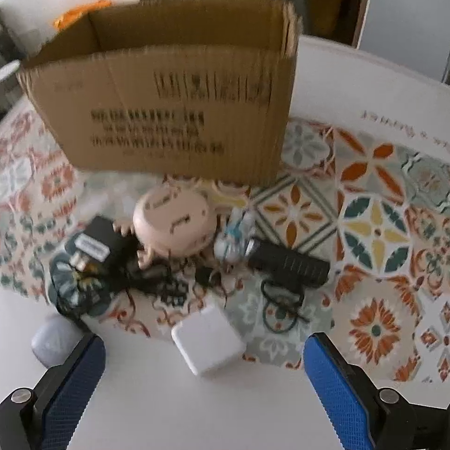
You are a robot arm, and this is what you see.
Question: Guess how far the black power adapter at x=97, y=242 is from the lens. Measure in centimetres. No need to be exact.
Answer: It's 24 centimetres away.

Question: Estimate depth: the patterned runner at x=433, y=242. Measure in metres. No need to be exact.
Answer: 0.24 metres or so.

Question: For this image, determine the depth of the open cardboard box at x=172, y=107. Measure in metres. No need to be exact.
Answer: 0.20 metres, roughly.

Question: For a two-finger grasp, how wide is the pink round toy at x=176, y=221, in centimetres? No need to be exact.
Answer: I'd say 7 centimetres.

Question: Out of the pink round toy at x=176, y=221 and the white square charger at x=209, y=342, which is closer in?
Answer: The white square charger is closer.

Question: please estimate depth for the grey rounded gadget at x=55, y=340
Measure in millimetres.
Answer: It's about 209 millimetres away.

